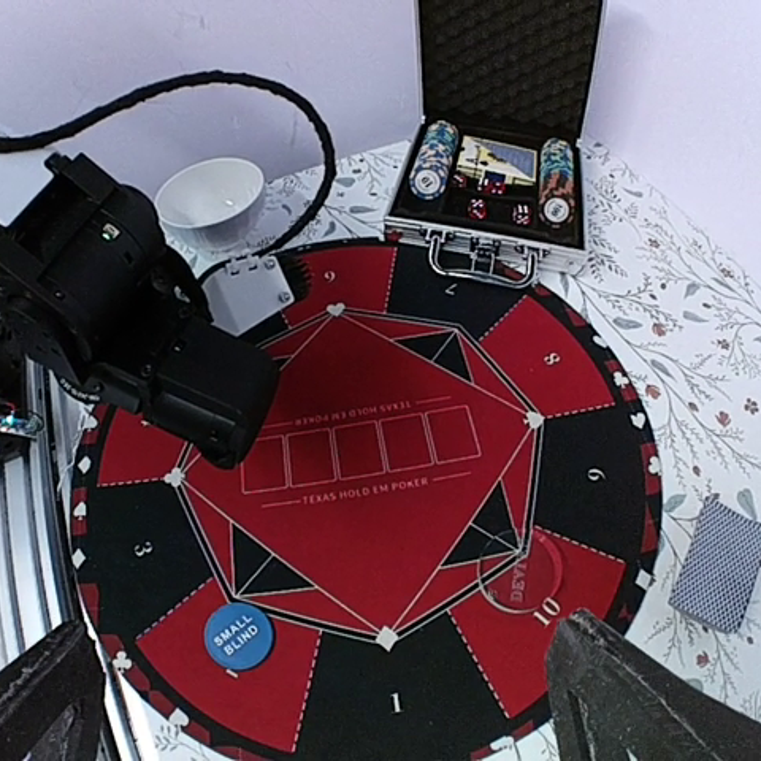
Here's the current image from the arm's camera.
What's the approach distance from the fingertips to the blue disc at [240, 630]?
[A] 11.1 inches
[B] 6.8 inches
[B] 6.8 inches
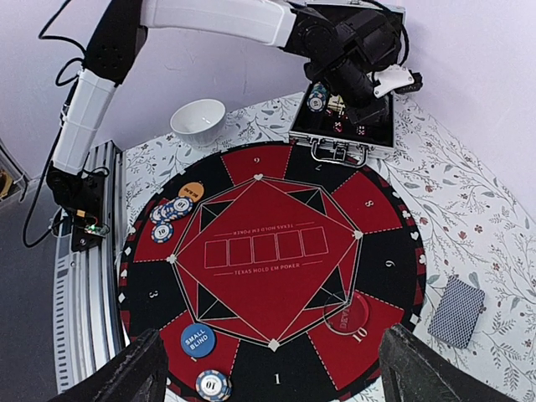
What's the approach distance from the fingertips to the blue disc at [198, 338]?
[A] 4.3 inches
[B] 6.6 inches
[B] 6.6 inches
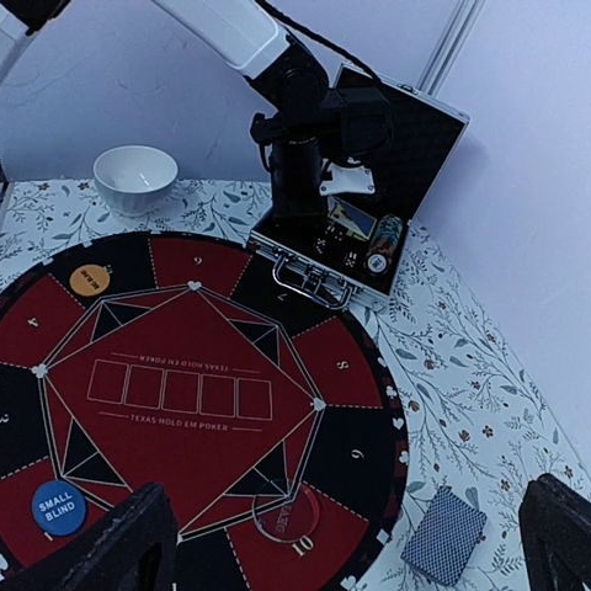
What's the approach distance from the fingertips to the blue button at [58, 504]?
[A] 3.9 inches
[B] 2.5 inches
[A] 3.9 inches
